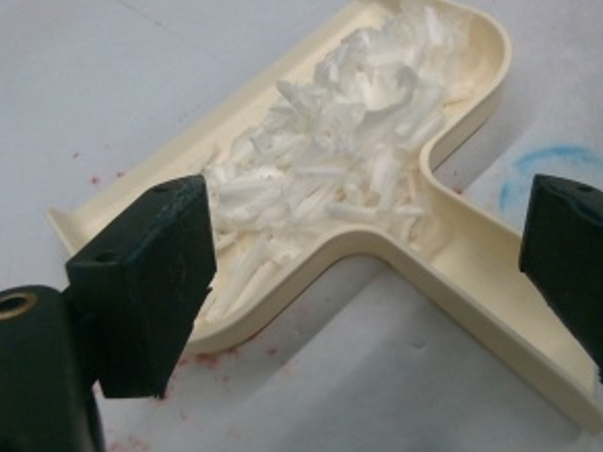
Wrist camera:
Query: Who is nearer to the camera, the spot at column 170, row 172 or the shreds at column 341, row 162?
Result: The shreds at column 341, row 162
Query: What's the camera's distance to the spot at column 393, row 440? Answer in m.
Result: Approx. 0.119 m
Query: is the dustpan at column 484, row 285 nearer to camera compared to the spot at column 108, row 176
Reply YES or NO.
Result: YES
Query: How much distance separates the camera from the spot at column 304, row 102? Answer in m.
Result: Approx. 0.161 m
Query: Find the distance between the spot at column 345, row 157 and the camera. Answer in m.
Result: Approx. 0.145 m
